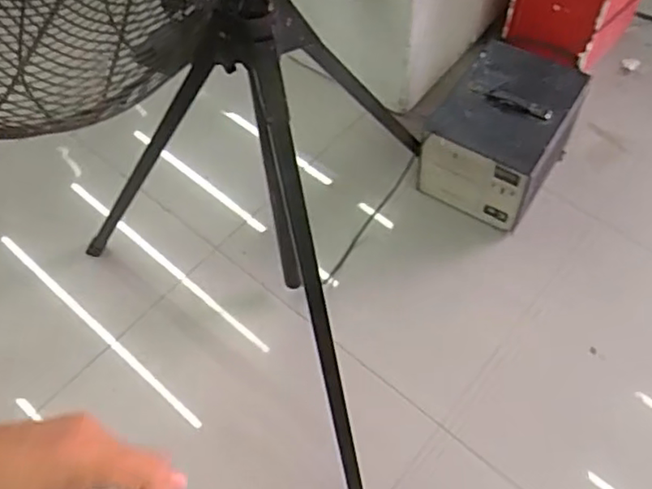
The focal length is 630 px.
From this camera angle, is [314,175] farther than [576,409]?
Yes

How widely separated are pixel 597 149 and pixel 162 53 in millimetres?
1174

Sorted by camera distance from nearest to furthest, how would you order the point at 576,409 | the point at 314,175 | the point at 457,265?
the point at 576,409, the point at 457,265, the point at 314,175

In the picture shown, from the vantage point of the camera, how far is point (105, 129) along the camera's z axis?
150.9 cm

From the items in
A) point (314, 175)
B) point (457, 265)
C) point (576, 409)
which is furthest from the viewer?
point (314, 175)

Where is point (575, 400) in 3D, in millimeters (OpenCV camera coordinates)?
(496, 310, 1248)

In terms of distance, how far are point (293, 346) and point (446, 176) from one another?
19.45 inches

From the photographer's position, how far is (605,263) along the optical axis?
131.5 cm

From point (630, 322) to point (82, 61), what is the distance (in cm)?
109.8

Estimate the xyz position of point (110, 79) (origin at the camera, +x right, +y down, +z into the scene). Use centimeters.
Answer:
(-28.2, -21.6, 82.9)

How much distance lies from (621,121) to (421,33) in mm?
629

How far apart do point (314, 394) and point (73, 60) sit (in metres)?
0.811

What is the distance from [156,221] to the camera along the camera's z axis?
1.423 m

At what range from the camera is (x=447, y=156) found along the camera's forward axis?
4.328 feet

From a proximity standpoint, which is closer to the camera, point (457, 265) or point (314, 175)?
point (457, 265)

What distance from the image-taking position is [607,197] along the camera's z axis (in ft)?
5.060

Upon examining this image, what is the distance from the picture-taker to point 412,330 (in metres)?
1.378

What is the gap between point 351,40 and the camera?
1.425m

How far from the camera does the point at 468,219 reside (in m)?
1.421

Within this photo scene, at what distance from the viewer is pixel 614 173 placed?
1.566 meters

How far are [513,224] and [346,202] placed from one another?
1.346ft

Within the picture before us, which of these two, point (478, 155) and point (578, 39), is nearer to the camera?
point (478, 155)

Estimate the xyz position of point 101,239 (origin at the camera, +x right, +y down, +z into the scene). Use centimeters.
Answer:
(-46.2, -1.0, 131.1)
